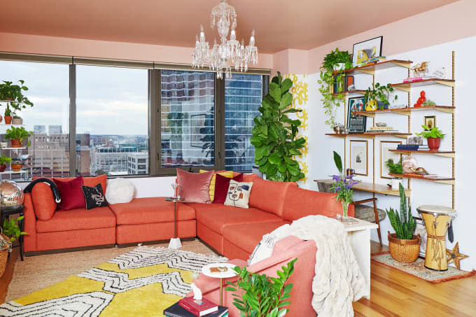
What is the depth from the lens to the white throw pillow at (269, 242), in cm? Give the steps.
Opposite edges: (248, 264), (290, 224)
Actual size across the view ≈ 36.7 cm
Apparent size = √((290 - 248)² + (264 - 224)²) = 58 px
Focal length ≈ 380 px
Distance from the camera = focal length · actual size / apparent size = 380 · 36.7 / 58 = 240.4 cm
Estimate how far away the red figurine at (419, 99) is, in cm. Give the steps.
Opposite edges: (423, 90), (415, 107)
Actual size across the view ≈ 20.6 cm
Apparent size = √((423 - 415)² + (107 - 90)²) = 19 px
Distance from the camera = focal length · actual size / apparent size = 380 · 20.6 / 19 = 412.0 cm
